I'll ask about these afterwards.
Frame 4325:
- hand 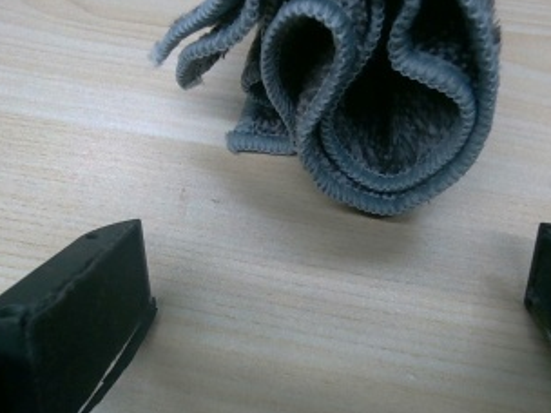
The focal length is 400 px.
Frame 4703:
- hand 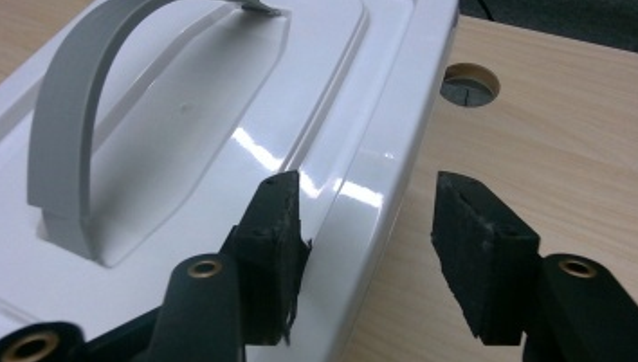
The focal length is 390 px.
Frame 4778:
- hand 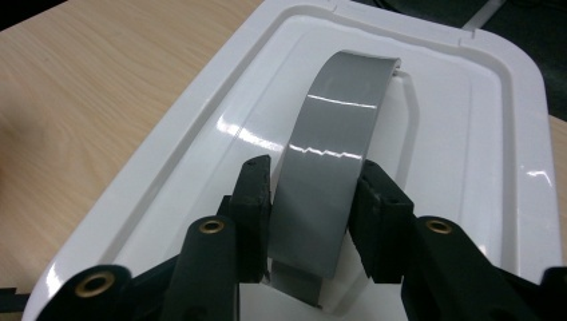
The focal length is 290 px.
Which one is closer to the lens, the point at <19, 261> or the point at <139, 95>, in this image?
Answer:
The point at <19, 261>.
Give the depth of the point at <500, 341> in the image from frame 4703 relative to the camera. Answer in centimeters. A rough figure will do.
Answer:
Roughly 7 cm.
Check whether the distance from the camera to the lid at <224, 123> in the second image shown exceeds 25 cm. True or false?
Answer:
False.
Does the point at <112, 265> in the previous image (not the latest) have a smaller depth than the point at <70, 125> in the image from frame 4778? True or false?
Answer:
True.
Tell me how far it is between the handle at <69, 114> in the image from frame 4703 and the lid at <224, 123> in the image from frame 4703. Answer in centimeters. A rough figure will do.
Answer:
Roughly 7 cm.
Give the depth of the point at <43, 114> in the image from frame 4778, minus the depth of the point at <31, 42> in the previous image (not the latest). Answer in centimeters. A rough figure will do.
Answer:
-11 cm.
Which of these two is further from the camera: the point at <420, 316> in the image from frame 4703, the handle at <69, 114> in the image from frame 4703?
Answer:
The point at <420, 316> in the image from frame 4703.
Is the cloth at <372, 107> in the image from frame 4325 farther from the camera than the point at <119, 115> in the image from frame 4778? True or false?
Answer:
False.
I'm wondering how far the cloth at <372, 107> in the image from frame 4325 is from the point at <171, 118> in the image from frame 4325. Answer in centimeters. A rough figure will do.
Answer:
Roughly 6 cm.
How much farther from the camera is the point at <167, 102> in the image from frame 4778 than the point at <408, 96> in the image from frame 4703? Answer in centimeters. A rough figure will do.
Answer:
16 cm.
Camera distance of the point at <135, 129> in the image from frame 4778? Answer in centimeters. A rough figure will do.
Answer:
Roughly 30 cm.
